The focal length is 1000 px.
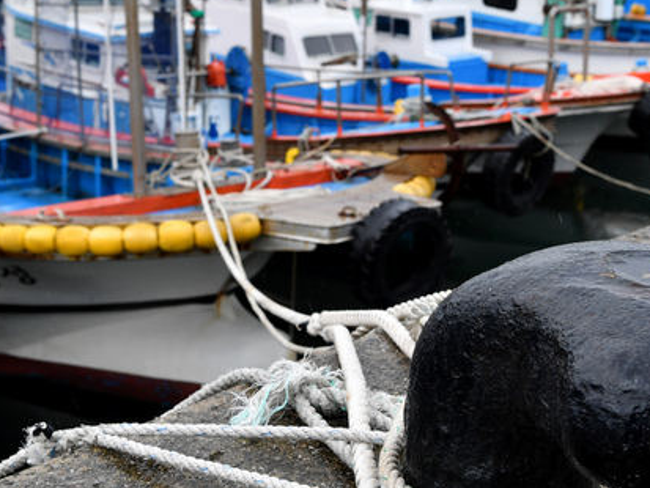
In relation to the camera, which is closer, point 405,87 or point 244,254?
point 244,254

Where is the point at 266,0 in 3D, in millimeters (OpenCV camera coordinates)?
(-825, -3439, 14163)

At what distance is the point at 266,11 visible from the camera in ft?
45.8

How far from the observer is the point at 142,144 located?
776 centimetres

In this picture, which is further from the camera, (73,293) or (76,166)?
(76,166)

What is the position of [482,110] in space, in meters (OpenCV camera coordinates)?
(1.96, -1.65, 12.42)

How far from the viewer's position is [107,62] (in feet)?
33.4

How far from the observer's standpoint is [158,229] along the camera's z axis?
735 cm

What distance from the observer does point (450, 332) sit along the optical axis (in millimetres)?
1747

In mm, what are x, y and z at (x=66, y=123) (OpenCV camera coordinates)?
(-2776, -1294, 10724)

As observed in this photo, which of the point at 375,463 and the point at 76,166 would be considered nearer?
the point at 375,463

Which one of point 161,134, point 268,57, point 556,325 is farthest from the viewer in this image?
point 268,57

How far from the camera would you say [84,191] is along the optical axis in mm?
10411

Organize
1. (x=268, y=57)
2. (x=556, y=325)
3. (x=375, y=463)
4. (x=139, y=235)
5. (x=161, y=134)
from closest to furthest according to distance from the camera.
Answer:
1. (x=556, y=325)
2. (x=375, y=463)
3. (x=139, y=235)
4. (x=161, y=134)
5. (x=268, y=57)

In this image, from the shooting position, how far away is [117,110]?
10.5 meters

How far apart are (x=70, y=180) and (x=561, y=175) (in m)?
7.74

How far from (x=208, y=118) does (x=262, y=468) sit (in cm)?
895

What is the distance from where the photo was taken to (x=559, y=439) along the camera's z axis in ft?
5.03

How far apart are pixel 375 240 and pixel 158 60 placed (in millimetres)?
3681

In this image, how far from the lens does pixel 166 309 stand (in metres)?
8.42

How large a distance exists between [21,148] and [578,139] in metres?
7.66

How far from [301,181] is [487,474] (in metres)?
7.27

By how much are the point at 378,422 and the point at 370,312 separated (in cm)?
67
